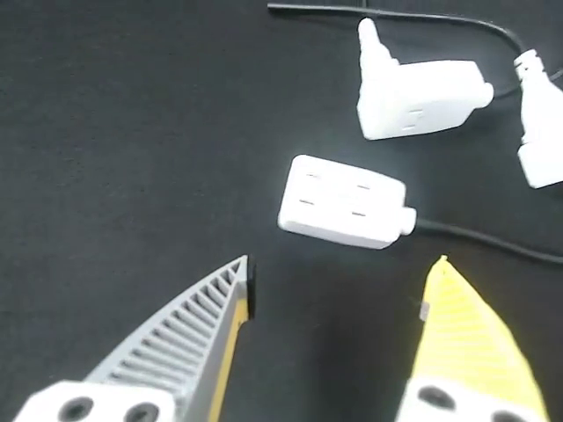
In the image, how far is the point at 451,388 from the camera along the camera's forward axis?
0.250ft

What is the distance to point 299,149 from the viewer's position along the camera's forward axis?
0.228 meters

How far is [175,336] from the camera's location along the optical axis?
0.095m

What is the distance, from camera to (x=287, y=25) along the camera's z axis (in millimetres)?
260

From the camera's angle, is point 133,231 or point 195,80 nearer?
point 133,231

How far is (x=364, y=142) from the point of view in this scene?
8.95 inches

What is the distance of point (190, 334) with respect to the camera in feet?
0.316

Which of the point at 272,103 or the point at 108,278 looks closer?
the point at 108,278

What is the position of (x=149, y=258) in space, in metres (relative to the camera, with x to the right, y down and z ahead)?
(-0.069, 0.026, 0.210)

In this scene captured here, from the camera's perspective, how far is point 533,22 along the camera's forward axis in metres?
0.252

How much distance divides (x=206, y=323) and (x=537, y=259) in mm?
175

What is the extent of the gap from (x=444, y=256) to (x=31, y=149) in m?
0.243

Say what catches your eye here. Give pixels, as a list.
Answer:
- white outlet socket [342, 203]

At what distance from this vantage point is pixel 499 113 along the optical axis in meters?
0.227

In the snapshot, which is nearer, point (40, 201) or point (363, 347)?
point (363, 347)

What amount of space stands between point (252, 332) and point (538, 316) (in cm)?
13.6

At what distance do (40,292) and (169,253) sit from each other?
68mm

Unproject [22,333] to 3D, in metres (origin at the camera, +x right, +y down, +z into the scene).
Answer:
(-0.127, 0.061, 0.197)
